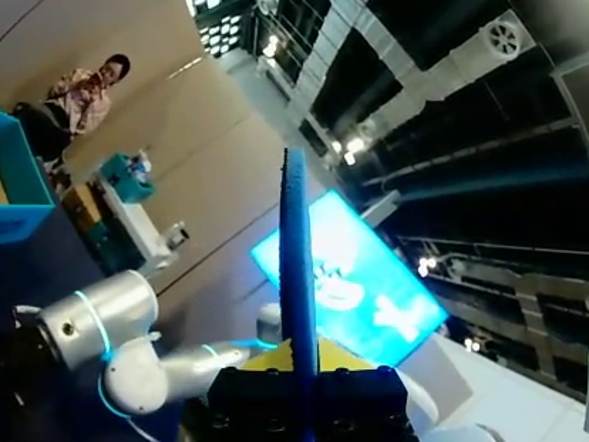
Of the spot at pixel [165, 248] and the spot at pixel [474, 188], nearest the camera position is the spot at pixel [165, 248].
The z-distance from the camera to the spot at pixel [285, 24] is 4.94m.
The image puts the spot at pixel [440, 348] at a depth of 2.07m.
The camera sees the spot at pixel [507, 249] at a depth of 4.00m.
From the viewpoint of this photo, the spot at pixel [212, 186] is 2.25m away.
Measured from the camera, the spot at pixel [549, 353] is 3.78m away.
A string stretched from the spot at pixel [285, 24] to the spot at pixel [507, 249] would measure 5.70m.
